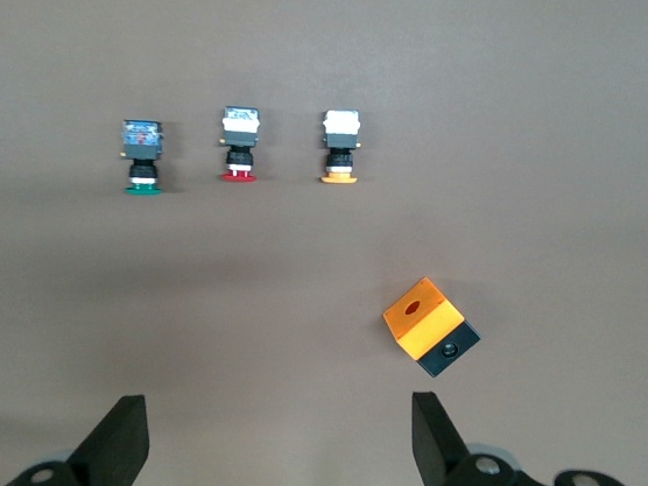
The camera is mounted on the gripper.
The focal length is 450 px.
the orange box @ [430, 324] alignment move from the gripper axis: 6 in right, 3 in down
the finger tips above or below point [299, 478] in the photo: above
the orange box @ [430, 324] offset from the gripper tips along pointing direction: 12 in
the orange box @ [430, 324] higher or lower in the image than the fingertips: higher
